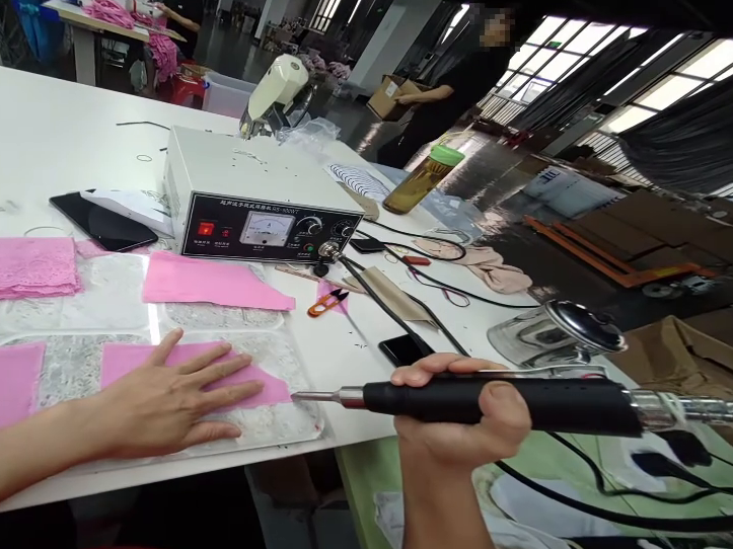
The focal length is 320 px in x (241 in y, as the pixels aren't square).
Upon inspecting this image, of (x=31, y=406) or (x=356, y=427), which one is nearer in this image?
(x=31, y=406)

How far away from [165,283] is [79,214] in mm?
227

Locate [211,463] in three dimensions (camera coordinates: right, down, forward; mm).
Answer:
(-121, 210, 227)

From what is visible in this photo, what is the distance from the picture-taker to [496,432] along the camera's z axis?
0.226 meters

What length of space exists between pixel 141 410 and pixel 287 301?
248mm

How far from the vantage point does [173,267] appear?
33.3cm

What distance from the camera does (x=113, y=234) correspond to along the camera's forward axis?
0.374 m

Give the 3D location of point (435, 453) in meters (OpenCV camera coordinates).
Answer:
(0.043, 0.162, 0.244)

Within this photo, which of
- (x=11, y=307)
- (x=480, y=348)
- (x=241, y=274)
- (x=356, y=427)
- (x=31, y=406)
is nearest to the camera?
(x=31, y=406)

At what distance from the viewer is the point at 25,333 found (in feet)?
0.628

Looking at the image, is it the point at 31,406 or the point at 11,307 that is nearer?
the point at 31,406

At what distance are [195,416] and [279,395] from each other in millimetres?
102

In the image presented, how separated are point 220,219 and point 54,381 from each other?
289 mm

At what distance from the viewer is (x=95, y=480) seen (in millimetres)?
166

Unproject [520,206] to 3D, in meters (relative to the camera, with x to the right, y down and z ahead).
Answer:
(2.747, -1.769, 8.173)

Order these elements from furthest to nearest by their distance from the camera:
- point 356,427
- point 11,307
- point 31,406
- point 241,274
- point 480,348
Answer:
point 480,348, point 241,274, point 356,427, point 11,307, point 31,406

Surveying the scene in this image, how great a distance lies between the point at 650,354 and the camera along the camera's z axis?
1146 millimetres

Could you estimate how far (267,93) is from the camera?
0.719m

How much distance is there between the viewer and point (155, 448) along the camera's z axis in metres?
0.181

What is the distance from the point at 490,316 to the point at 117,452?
65.1cm

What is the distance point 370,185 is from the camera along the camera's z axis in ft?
3.471

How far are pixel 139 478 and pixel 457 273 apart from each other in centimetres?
71.5

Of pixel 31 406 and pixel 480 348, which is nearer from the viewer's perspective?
pixel 31 406
